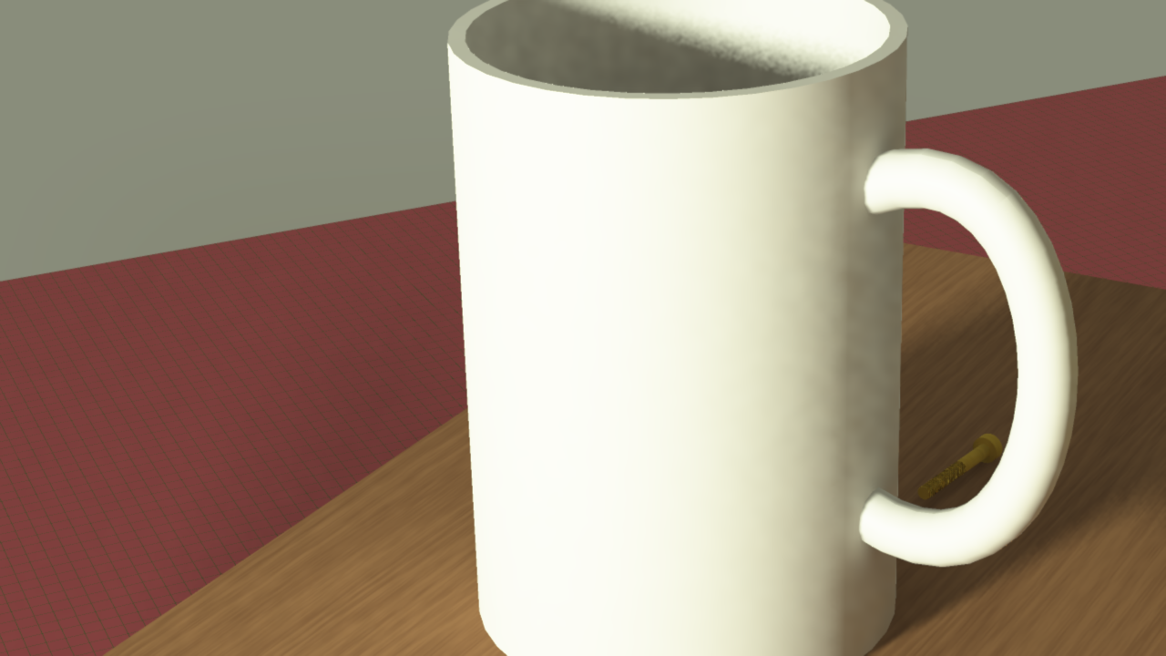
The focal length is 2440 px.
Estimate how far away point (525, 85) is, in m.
0.395
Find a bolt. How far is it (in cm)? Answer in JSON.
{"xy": [979, 453], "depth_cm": 50.8}
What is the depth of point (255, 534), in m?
3.985
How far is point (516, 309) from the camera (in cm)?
41.3
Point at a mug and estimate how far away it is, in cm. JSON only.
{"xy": [714, 325], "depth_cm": 40.1}
